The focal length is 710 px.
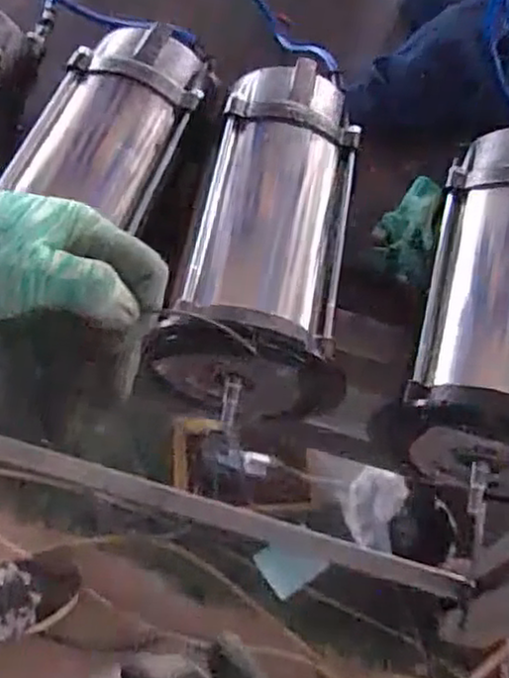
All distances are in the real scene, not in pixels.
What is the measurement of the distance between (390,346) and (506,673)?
0.824 meters

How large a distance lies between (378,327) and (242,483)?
782 millimetres

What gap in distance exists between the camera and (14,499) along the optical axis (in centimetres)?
129.2

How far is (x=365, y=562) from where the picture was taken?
3.637ft

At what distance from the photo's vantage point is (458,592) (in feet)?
3.696

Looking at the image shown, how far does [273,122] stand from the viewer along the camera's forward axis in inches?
20.31

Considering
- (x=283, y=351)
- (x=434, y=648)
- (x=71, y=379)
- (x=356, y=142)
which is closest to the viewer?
(x=283, y=351)

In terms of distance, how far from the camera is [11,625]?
116.4cm

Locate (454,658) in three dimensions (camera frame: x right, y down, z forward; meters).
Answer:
(0.317, 0.497, 1.195)

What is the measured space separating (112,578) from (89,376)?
0.353 metres

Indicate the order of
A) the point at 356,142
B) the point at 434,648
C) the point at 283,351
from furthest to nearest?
the point at 434,648 → the point at 356,142 → the point at 283,351

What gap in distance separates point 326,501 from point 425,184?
2.815 ft

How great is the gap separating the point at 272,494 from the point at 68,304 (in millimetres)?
1001

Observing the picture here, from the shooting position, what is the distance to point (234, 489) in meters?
1.303

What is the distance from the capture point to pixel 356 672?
123.2cm

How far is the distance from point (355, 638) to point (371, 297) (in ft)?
2.781

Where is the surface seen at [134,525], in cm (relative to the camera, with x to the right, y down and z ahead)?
(-21.1, 31.8, 130.8)

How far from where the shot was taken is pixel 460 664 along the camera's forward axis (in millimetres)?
1189

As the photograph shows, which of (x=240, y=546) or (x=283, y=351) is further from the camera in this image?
(x=240, y=546)

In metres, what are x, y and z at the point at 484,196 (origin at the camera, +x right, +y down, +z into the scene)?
(0.168, -0.106, 0.506)

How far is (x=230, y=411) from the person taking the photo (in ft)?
1.566

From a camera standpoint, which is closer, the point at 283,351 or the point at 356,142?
the point at 283,351
